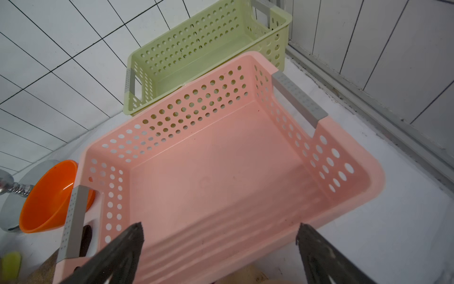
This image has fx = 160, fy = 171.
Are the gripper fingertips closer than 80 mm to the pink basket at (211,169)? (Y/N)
N.
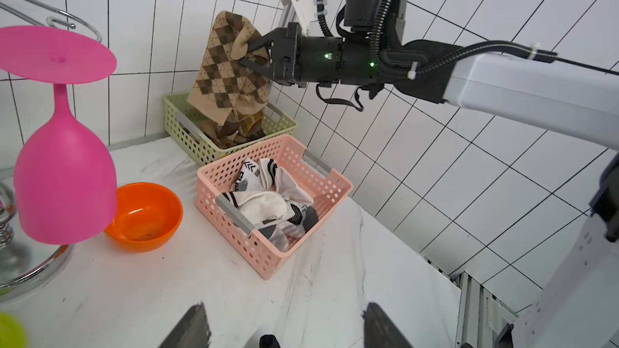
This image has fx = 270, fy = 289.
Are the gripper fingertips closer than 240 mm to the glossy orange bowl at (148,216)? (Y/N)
N.
